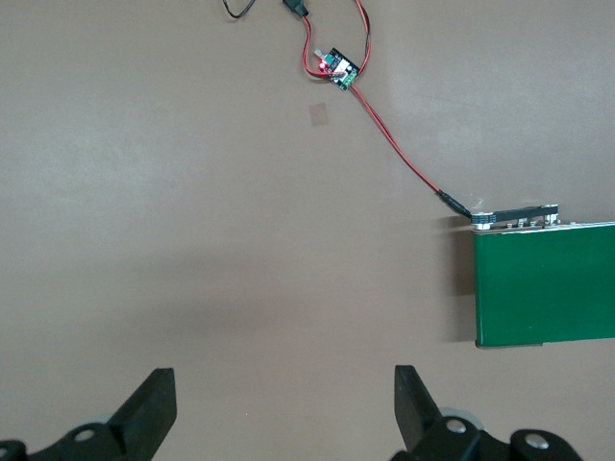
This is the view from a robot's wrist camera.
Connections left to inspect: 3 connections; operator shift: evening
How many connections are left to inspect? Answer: There are 3 connections left to inspect.
How far does the hand have to reach forward to get level with the small circuit board at (337, 68) in cm? Round it. Answer: approx. 36 cm
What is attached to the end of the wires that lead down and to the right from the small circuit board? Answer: The green rectangular object is attached to the end of those wires.
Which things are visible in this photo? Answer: The photo shows a green rectangular object, a small circuit board, red and black wires, and black gripper fingers over a plain surface.
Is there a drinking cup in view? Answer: No, there is no drinking cup in view.
need to line up on the small circuit board at (337, 68), how much each way
Give it in cm. Round it. Answer: 5 cm right, then 26 cm up
